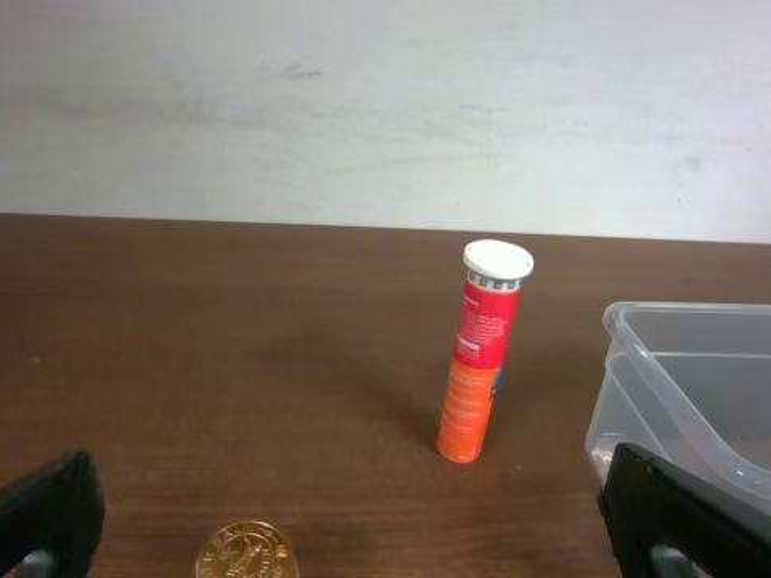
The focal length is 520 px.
What left-right and up-down translation of the end effector aligns it with the small gold-capped jar, leaving depth alone? No need to be exact. Write numbers in words.
Left: four centimetres, down: eleven centimetres.

In the direction the gripper is pointing, how far off is the small gold-capped jar? No need to be exact. Write numbers in words.
Seven centimetres.

